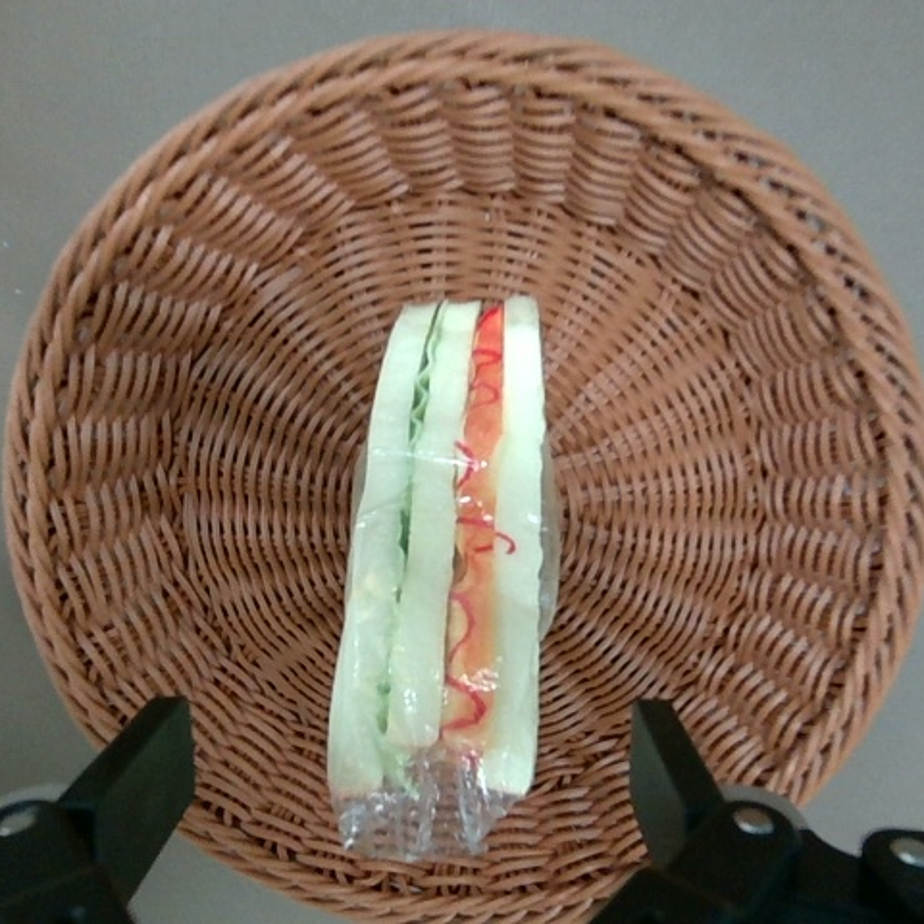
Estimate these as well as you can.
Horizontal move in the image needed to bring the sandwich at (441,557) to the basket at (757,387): right.
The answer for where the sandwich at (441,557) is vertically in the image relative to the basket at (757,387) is down.
